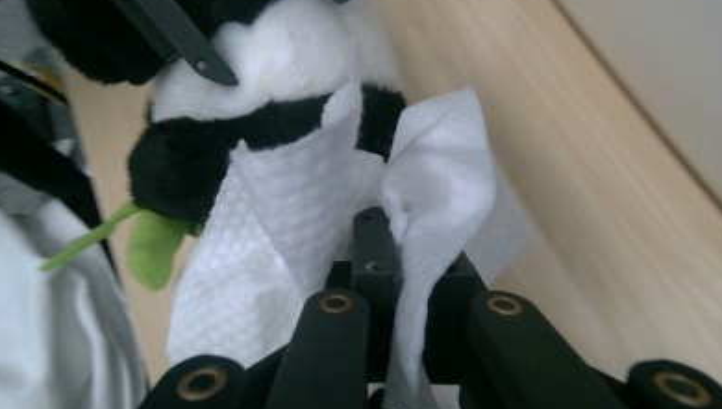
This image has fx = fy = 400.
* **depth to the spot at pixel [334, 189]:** 4.2 in
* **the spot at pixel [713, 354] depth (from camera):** 7.7 in
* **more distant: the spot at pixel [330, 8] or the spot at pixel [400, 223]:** the spot at pixel [330, 8]
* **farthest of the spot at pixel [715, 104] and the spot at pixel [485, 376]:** the spot at pixel [715, 104]
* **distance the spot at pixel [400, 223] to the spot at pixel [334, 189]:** 0.9 in
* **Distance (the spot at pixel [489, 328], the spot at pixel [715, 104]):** 7.5 in
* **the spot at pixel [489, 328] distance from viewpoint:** 2.5 in
